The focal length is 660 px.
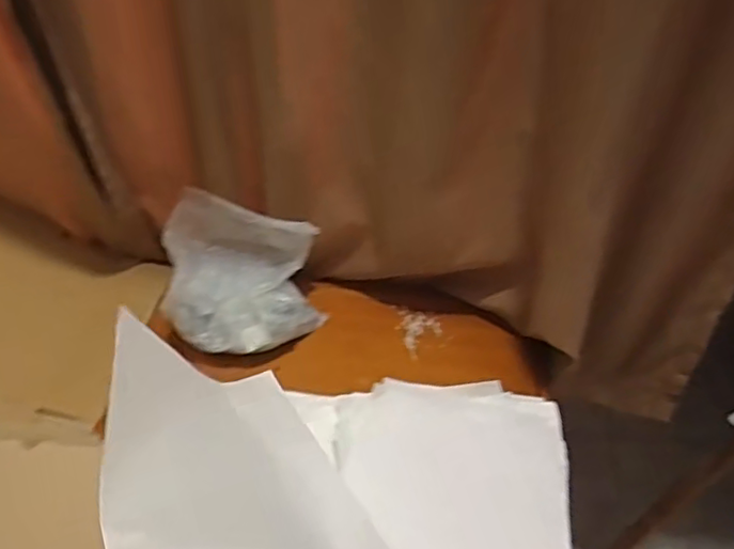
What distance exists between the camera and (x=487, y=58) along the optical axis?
0.68 metres

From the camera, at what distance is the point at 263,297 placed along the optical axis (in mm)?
872

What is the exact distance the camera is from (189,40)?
67.9cm

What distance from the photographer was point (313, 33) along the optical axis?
66.4 centimetres

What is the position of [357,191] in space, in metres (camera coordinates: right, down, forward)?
(-0.012, -0.104, 0.835)

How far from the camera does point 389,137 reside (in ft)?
2.48

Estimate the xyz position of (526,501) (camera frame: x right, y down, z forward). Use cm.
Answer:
(18.1, 25.8, 75.3)

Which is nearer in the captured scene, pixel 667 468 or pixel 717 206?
pixel 717 206

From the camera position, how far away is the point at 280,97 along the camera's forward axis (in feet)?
2.38

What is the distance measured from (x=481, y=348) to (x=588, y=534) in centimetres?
90.1

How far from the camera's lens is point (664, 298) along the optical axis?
33.52 inches

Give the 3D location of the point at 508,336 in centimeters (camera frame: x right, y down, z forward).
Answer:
(19.8, 8.8, 93.2)

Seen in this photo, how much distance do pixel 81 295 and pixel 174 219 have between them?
0.598 ft

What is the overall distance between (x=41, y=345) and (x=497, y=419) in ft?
1.98

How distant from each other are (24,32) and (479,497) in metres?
0.68

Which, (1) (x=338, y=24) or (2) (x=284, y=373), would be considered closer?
(1) (x=338, y=24)

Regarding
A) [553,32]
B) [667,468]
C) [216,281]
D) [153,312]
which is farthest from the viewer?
[667,468]

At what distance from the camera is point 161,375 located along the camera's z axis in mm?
588

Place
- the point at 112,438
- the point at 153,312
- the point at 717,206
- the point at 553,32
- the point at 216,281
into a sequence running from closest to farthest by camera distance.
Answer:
1. the point at 112,438
2. the point at 553,32
3. the point at 717,206
4. the point at 216,281
5. the point at 153,312

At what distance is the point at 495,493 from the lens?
2.395 feet

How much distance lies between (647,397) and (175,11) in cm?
81.0

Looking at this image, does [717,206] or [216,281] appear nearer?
[717,206]

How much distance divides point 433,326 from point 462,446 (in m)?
0.24
